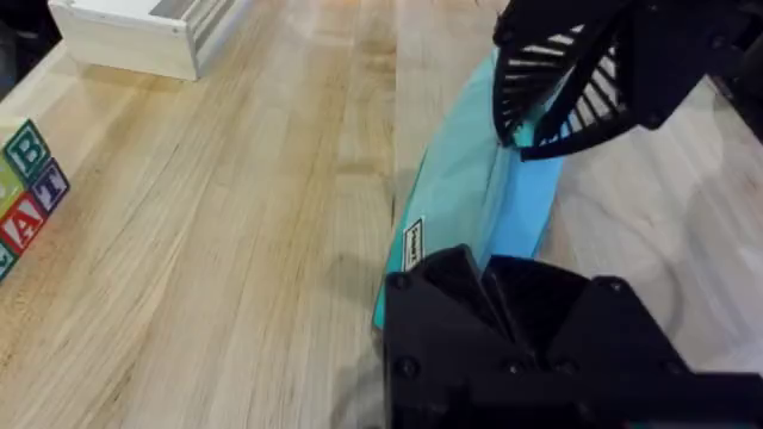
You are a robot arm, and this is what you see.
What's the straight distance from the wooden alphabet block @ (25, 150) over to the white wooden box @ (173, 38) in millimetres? Roughly 157 millimeters.
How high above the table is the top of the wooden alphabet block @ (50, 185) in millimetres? Roughly 26 millimeters.
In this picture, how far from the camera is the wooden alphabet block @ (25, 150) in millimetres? Roughly 259 millimeters.
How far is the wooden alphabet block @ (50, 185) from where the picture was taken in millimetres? Roughly 284 millimeters.
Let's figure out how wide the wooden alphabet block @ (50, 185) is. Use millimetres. Roughly 21 millimeters.
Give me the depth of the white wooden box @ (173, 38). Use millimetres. Roughly 364 millimeters.
